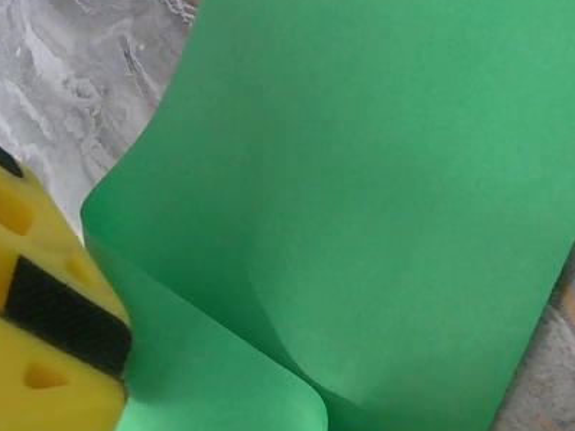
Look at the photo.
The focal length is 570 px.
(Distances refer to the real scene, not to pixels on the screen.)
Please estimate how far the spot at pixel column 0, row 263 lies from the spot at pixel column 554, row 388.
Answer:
roughly 82 mm
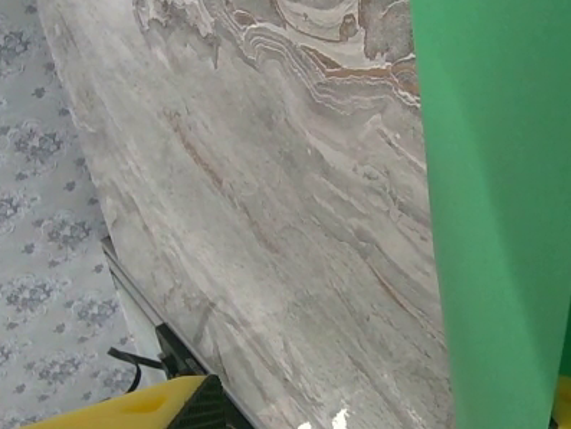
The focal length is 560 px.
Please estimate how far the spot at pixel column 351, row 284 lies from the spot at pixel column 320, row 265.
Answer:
roughly 22 mm
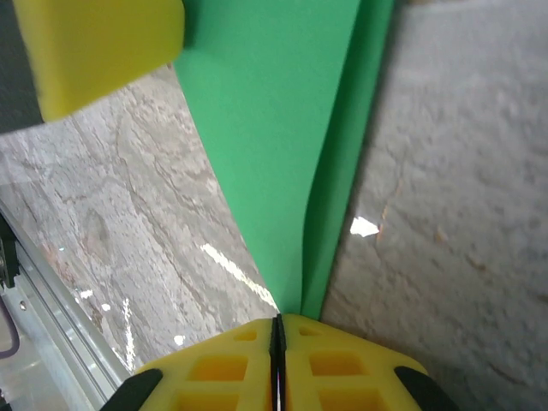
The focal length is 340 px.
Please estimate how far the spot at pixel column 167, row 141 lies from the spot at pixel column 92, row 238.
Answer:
roughly 98 mm
